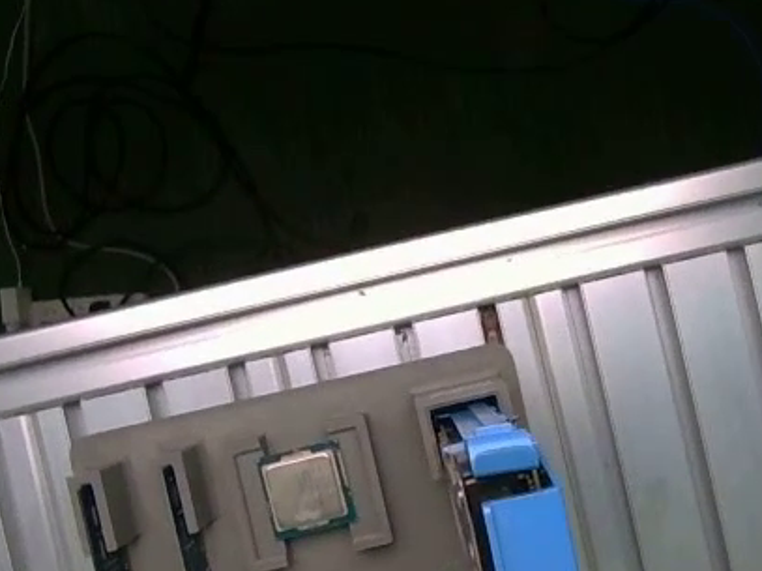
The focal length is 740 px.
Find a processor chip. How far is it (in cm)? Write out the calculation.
Location: (304, 480)
Opposite edges: (298, 452), (316, 531)
Size in the image = √((316 − 298)² + (531 − 452)²) = 81 px
Real size ≈ 3.6 cm
Distance from the camera = focal length × real size ÷ size in the image = 740 × 3.6 ÷ 81 = 32.9 cm
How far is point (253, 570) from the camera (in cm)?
32.8
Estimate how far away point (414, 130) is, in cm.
119.8
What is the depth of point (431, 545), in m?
0.339
